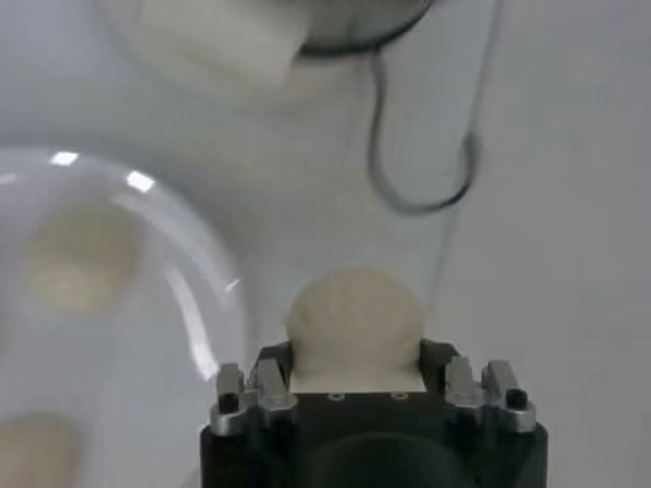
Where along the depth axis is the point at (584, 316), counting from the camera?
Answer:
about 0.440 m
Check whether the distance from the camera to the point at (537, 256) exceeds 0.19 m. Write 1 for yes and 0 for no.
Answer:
1
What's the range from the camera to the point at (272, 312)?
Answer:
about 0.446 m
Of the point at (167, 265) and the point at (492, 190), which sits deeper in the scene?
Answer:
the point at (492, 190)
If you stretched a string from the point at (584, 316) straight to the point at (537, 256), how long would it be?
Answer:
about 0.076 m
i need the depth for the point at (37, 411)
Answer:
about 0.367 m
